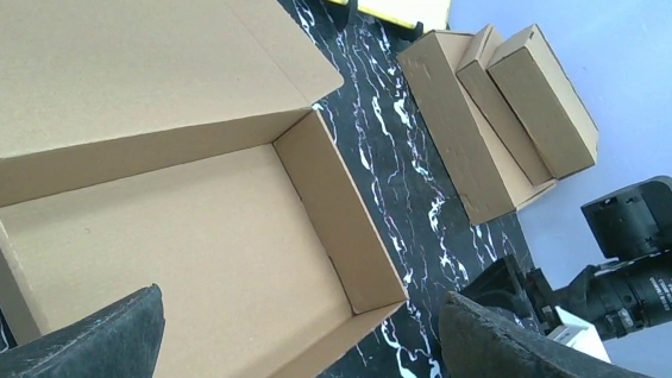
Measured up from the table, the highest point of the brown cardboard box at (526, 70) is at 149mm.
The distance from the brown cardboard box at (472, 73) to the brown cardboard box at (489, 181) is 140mm.
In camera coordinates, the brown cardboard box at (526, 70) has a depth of 563mm.
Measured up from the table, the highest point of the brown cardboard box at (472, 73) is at 95mm.
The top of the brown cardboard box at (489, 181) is 63mm above the table.
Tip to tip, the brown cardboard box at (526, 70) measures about 194mm.
